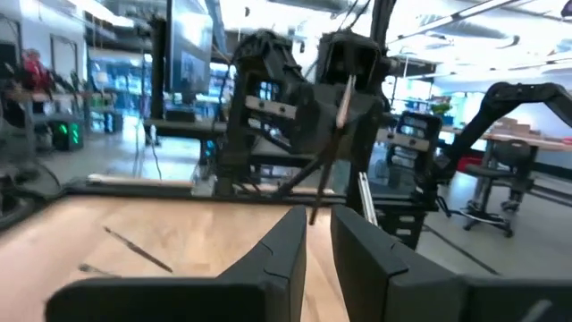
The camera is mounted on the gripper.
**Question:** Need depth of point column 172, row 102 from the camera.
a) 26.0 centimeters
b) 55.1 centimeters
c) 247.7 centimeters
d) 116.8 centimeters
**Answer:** d)

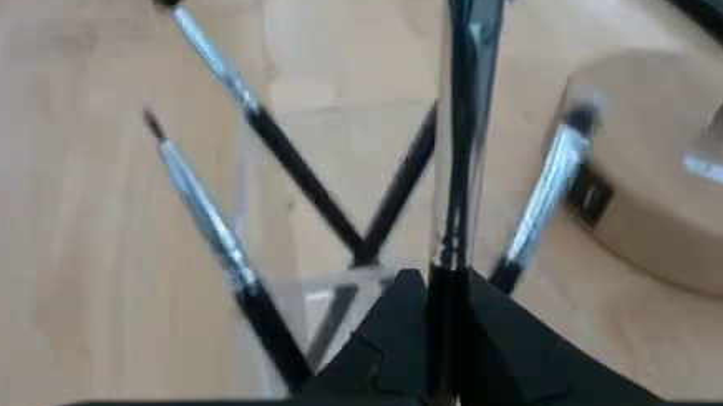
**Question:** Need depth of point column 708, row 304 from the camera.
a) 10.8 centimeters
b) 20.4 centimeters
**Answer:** b)

